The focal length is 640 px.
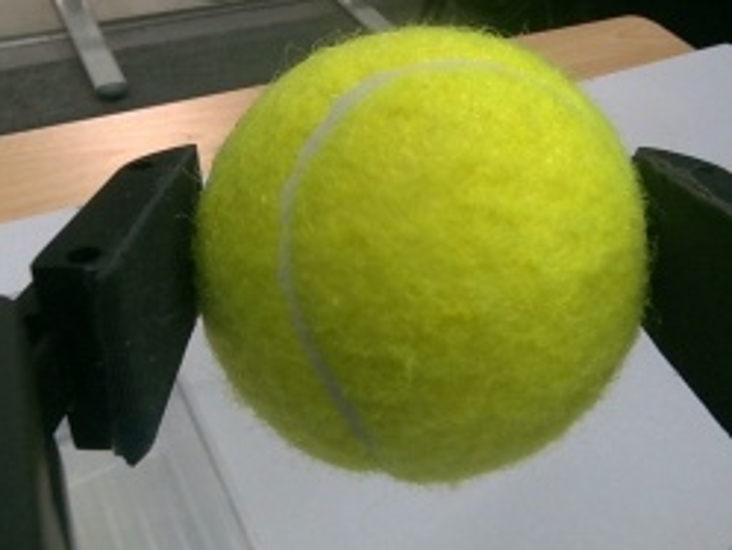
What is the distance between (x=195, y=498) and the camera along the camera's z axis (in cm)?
25.0

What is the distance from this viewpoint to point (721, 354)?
8.8 cm

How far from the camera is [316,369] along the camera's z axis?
0.087 metres

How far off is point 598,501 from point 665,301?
206 millimetres

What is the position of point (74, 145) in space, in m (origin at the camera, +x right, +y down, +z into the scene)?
(-0.186, -0.083, 0.405)

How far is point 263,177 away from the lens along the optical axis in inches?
3.45

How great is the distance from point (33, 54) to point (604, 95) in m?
1.511

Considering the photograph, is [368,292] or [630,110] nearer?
[368,292]

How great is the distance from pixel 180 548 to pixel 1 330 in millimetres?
190

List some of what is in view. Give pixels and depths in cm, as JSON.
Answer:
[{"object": "ball", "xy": [421, 248], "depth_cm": 8.0}]

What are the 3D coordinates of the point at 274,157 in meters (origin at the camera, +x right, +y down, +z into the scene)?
(-0.012, -0.016, 0.087)

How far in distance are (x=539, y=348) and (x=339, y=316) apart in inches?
1.04

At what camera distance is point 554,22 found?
5.139ft

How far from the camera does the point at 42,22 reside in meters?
1.655

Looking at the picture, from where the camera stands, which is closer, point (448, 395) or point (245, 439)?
point (448, 395)

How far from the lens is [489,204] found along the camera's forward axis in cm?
8.0

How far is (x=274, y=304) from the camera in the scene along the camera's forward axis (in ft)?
0.286

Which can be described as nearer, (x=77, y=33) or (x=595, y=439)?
(x=595, y=439)
